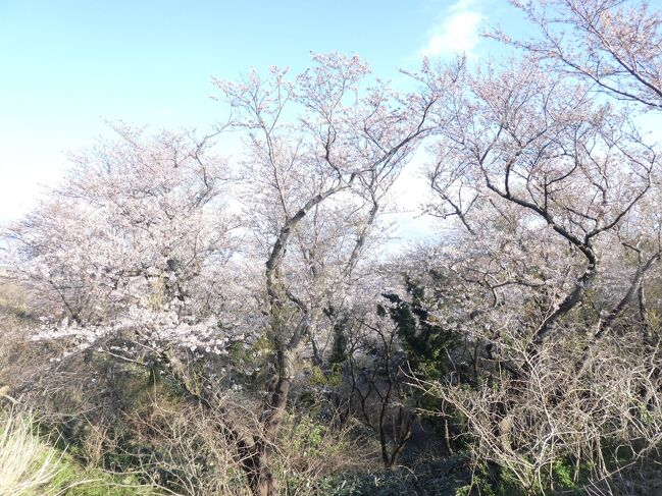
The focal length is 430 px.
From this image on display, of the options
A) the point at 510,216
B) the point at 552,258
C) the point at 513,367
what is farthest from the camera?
the point at 510,216

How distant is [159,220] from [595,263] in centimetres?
1021

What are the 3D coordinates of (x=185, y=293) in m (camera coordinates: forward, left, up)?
(11.05, 3.74, -1.18)

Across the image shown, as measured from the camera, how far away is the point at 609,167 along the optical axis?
988 cm

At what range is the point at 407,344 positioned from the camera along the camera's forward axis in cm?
1182

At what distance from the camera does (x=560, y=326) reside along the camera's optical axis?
8354 mm

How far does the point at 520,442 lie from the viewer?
6465 mm

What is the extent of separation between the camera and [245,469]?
25.3ft

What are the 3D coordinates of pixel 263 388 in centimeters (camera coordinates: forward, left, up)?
(1126, 176, -368)

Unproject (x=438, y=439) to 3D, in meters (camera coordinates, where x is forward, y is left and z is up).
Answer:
(12.00, -2.99, -5.34)

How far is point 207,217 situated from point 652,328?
11.4m

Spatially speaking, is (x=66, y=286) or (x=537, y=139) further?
(x=66, y=286)

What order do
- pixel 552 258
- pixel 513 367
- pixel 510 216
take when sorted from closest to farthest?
pixel 513 367 → pixel 552 258 → pixel 510 216

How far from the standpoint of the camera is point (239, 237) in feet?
50.0

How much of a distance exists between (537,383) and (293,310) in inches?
241

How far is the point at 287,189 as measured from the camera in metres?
13.8

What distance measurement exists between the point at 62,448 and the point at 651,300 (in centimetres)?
1485

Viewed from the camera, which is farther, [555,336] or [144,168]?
[144,168]

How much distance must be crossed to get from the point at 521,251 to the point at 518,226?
6.98 feet

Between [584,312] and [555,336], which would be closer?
[555,336]

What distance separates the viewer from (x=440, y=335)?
37.2 ft

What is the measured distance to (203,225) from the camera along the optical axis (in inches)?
478

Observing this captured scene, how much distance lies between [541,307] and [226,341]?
301 inches
